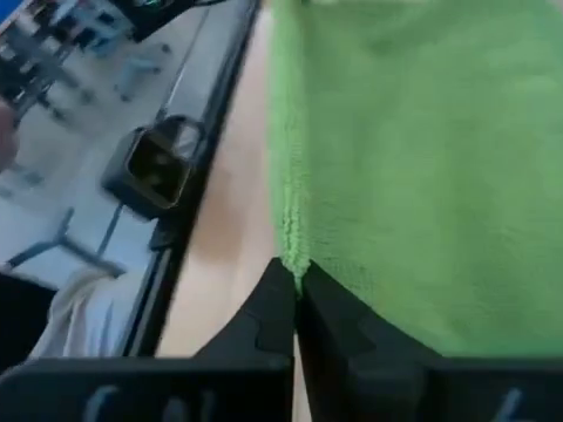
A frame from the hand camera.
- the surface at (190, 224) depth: 25.2 centimeters
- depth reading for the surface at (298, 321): 8.6 centimeters
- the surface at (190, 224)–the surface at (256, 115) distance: 9.7 centimeters
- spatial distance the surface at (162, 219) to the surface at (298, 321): 18.9 centimeters
